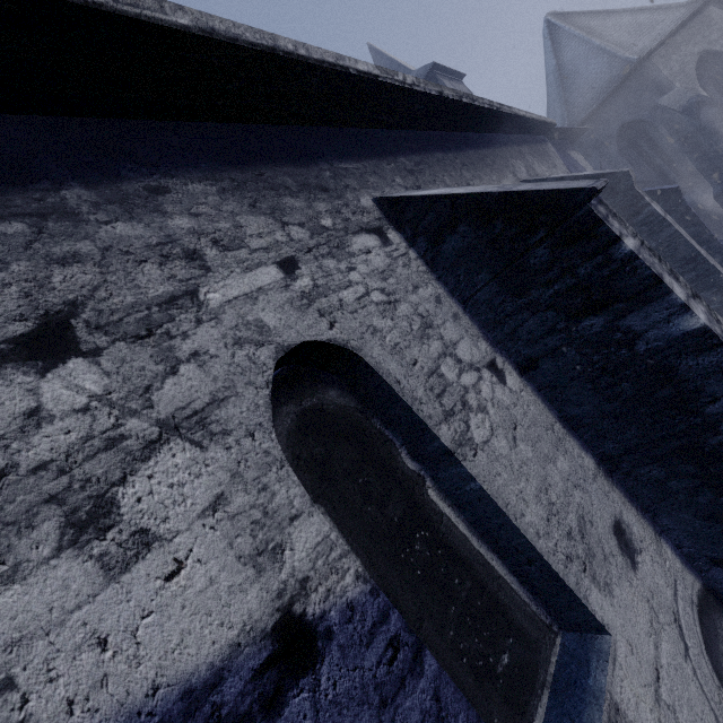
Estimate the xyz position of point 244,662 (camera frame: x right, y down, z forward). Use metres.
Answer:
(-0.42, 1.07, 1.29)

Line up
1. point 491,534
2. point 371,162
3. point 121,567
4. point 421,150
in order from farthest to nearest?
1. point 421,150
2. point 371,162
3. point 491,534
4. point 121,567

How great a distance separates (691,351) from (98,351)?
11.4 feet

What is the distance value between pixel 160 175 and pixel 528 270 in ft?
8.60

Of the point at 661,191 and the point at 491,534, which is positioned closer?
the point at 491,534

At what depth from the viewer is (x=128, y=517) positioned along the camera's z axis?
131 centimetres

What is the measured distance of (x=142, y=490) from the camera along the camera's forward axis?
4.50ft

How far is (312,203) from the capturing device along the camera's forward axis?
2.82m

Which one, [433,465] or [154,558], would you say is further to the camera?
[433,465]

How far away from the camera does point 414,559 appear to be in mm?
2176

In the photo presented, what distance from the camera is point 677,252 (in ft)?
18.1

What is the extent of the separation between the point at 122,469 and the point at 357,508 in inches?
49.6

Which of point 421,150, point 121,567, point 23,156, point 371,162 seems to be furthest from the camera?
point 421,150

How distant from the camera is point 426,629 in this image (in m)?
2.01

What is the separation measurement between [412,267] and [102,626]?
288cm

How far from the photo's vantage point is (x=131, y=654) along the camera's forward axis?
115cm

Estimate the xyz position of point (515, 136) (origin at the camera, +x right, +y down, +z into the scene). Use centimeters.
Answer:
(337, -492, 790)

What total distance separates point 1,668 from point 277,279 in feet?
6.25

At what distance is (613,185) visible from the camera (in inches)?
219

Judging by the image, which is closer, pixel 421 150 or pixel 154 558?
pixel 154 558

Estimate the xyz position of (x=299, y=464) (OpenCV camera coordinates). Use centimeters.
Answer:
(-36, 60, 209)

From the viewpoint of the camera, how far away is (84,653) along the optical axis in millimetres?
1102

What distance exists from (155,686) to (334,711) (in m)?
0.65
